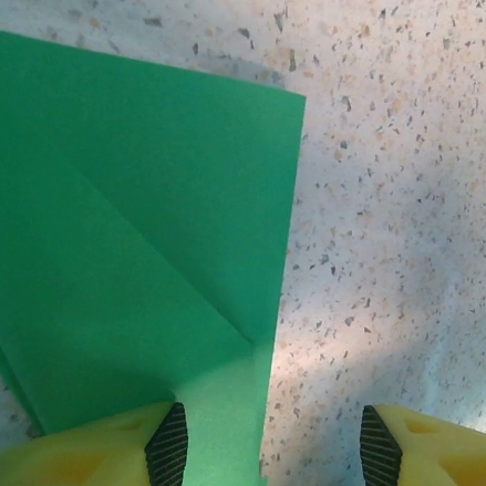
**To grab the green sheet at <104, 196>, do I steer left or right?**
left

